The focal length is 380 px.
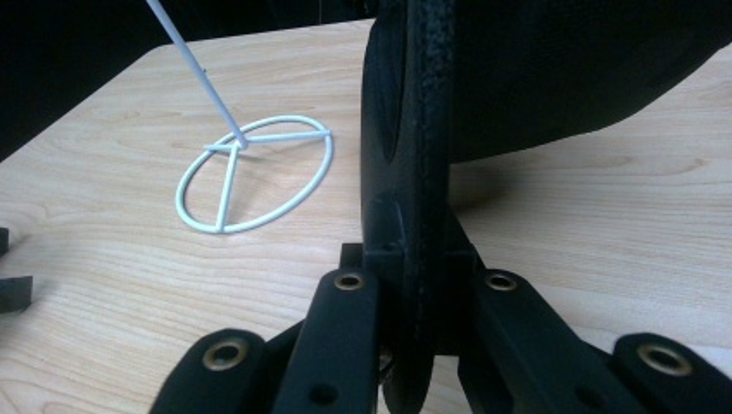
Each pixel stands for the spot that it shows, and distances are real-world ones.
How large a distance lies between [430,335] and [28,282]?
320mm

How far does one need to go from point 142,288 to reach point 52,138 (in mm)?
366

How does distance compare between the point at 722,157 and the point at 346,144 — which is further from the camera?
the point at 346,144

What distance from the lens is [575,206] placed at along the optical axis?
0.211 metres

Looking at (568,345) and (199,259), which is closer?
(568,345)

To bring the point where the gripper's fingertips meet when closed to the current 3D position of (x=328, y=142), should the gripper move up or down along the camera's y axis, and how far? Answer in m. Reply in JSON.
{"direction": "up", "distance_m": 0.059}

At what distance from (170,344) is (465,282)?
8.07 inches

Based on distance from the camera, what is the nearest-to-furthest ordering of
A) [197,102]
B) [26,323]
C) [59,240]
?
1. [26,323]
2. [59,240]
3. [197,102]

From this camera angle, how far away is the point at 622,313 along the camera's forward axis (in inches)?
6.60

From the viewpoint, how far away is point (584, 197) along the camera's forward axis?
0.213m

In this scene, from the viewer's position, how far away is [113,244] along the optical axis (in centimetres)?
29.6

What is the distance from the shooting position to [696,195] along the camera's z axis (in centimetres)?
19.6

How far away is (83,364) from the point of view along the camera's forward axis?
224 millimetres

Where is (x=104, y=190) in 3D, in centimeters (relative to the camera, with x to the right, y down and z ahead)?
(-25.0, -1.5, 35.6)

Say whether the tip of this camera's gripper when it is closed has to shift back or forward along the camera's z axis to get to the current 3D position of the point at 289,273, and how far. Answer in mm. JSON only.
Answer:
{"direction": "forward", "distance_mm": 118}

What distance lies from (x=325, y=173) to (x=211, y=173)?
113 millimetres

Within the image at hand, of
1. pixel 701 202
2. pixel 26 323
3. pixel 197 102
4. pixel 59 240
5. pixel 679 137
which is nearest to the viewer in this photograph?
pixel 701 202

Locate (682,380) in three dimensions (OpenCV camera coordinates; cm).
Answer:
(4.4, 2.4, 5.2)

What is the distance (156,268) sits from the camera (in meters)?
0.264

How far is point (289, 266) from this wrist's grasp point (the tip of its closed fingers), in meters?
0.138

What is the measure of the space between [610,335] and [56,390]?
29.6cm

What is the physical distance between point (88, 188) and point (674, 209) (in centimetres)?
46.6

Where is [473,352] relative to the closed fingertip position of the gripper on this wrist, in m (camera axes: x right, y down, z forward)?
(0.013, 0.023, -0.036)

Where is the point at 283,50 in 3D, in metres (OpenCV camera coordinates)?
(-0.104, -0.199, 0.477)

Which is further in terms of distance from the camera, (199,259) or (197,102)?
(197,102)

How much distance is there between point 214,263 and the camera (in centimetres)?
25.2

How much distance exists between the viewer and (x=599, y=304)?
0.173 m
